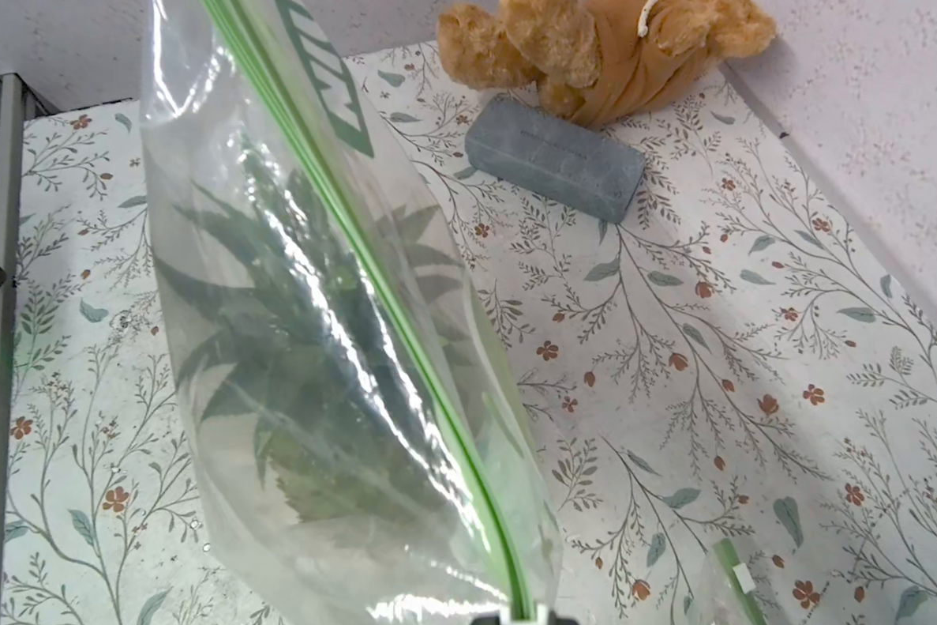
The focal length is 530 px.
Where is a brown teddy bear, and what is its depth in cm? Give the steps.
Pixel: (613, 55)
Opposite edges: (437, 32), (767, 44)
Span in pixels = √((767 − 437)² + (44 − 32)²) = 330 px
True span ≈ 31.5 cm
Distance from the camera = focal length × true span / span in pixels = 530 × 31.5 / 330 = 50.6 cm
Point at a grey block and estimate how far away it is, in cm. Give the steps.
Pixel: (545, 154)
Opposite edges: (473, 125), (635, 190)
Span in pixels = √((635 − 473)² + (190 − 125)²) = 175 px
True span ≈ 16.2 cm
Distance from the camera = focal length × true span / span in pixels = 530 × 16.2 / 175 = 49.1 cm
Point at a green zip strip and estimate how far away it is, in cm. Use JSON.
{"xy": [724, 549], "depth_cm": 32.8}
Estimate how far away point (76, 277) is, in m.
0.431
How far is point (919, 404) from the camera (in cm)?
42.8
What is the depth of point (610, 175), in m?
0.479
